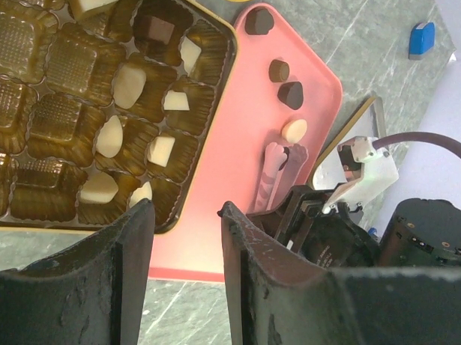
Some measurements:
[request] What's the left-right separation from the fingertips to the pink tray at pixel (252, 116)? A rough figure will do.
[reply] 0.06 m right.
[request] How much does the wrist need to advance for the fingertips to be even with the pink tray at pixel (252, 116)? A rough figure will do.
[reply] 0.20 m.
